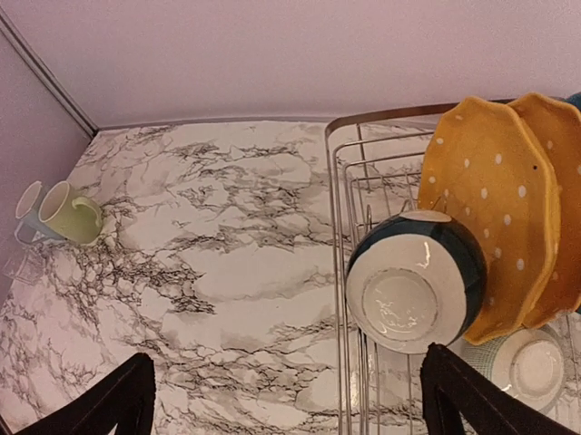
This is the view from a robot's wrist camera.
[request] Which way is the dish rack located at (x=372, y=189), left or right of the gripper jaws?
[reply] Right, no doubt.
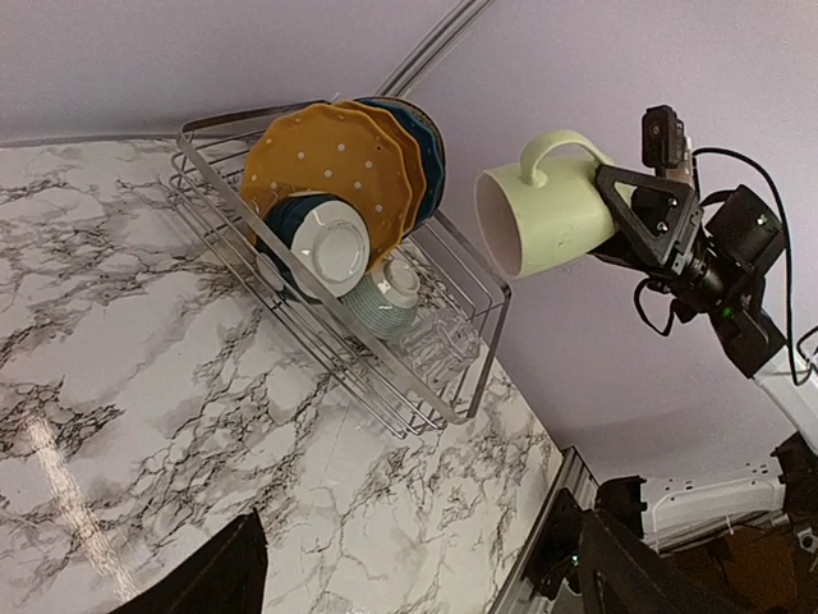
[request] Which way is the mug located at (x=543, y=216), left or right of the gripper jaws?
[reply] Right, no doubt.
